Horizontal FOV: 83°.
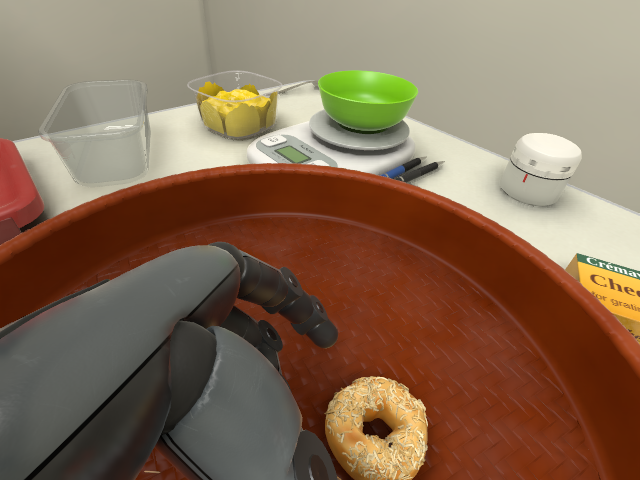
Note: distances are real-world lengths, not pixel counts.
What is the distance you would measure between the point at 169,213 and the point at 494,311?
0.275 metres

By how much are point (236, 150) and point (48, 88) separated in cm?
128.5

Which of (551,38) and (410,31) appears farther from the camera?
(410,31)

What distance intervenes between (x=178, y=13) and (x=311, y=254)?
1555 millimetres

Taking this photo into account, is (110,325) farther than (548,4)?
No

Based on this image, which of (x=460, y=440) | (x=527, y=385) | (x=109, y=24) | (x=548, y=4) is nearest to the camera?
(x=460, y=440)

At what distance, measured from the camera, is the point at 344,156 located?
403 mm

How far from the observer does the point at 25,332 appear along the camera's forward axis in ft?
0.211

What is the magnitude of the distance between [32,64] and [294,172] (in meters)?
1.420

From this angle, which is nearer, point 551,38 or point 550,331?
point 550,331

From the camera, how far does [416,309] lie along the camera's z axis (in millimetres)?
268

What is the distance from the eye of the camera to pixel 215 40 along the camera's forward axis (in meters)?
1.514

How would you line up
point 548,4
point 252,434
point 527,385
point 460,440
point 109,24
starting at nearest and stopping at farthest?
point 252,434, point 460,440, point 527,385, point 548,4, point 109,24

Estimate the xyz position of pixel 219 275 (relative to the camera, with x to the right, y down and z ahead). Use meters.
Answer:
(-0.031, 0.011, 0.110)

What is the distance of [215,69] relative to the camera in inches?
63.51

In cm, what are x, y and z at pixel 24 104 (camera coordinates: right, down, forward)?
(-104.4, -47.9, 127.0)

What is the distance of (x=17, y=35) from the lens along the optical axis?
116.8 centimetres

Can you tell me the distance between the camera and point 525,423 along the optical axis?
0.681 ft

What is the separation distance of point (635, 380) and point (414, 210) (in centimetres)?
18.1

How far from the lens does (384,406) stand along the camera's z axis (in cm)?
19.1

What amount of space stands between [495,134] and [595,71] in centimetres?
19.9

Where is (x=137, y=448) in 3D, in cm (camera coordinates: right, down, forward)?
(-3.1, 3.6, 6.2)

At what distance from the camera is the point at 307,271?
291 mm
